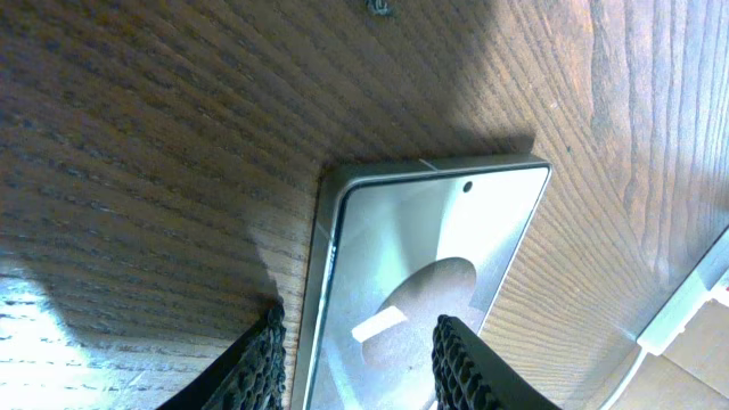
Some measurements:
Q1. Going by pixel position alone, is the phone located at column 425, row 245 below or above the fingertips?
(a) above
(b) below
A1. (a)

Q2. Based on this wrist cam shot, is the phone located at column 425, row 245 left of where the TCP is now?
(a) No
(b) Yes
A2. (a)

